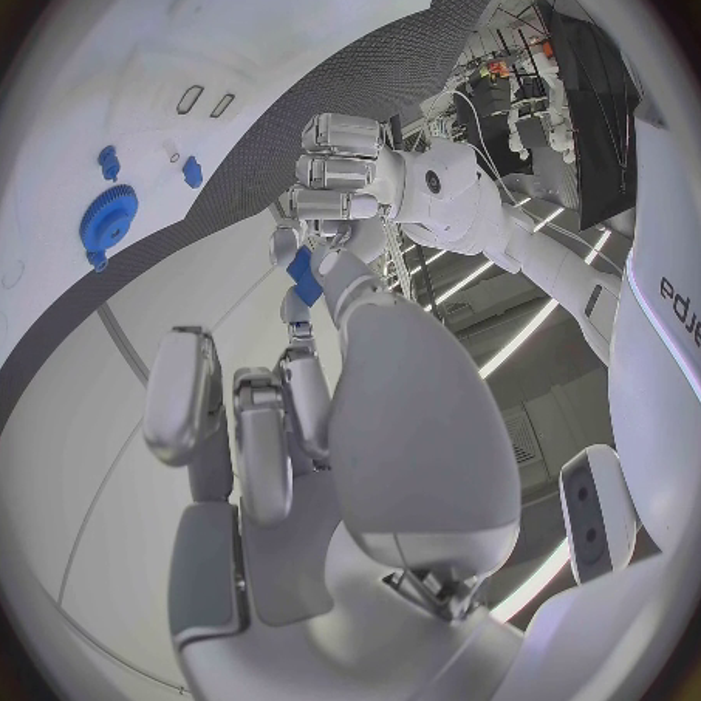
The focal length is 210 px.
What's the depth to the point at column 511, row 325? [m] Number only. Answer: 2.85
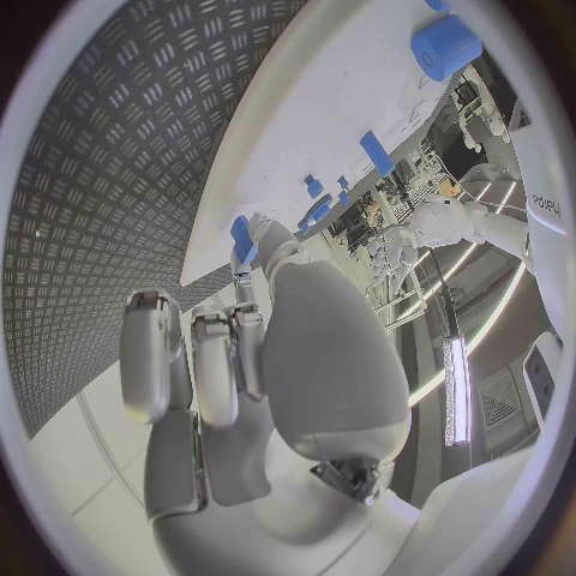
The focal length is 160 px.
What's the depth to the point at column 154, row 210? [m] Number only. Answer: 0.07
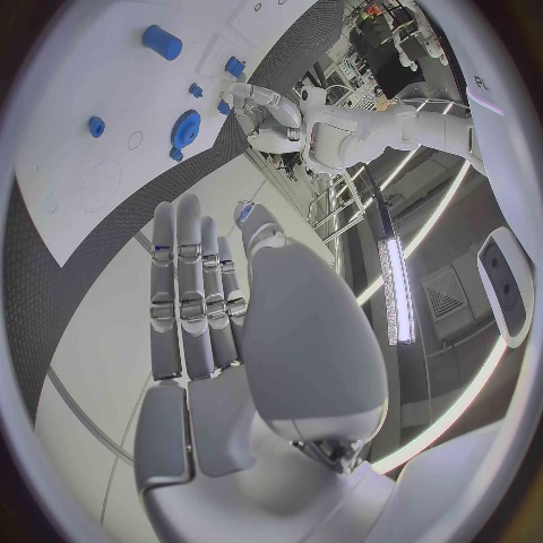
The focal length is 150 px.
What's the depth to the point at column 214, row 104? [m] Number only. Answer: 0.22
